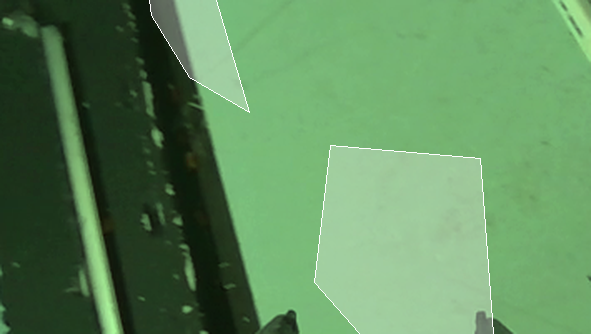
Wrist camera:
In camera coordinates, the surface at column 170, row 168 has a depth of 0.398 meters.
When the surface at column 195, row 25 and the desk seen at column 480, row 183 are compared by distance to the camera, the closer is the desk seen at column 480, row 183.
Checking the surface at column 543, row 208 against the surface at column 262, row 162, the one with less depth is the surface at column 543, row 208.
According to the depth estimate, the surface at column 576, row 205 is 0.308 meters from the camera.
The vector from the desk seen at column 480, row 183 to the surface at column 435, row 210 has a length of 0.024 meters.
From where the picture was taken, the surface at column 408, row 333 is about 0.326 meters away.
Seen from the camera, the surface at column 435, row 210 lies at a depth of 0.334 meters.
